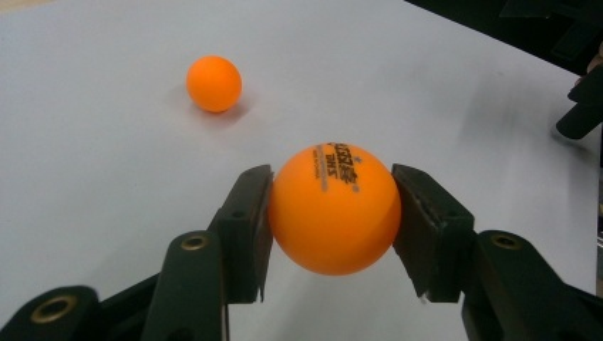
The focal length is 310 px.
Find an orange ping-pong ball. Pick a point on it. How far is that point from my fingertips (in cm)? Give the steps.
Where the fingertips would meet: pixel (327, 191), depth ~ 11.4 cm
Orange ping-pong ball: pixel (336, 203), depth ~ 6.7 cm
Forward = object depth - fingertip depth = 6.7 - 11.4 = -4.7 cm
Right of the fingertips ~ -0.2 cm
Down from the fingertips ~ 0.0 cm
Distance = sqrt(forward**2 + right**2 + down**2) = sqrt((-4.7)**2 + (-0.2)**2 + 0.0**2) = 4.7 cm
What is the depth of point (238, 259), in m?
0.071
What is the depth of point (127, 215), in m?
0.178
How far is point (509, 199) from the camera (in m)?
0.238
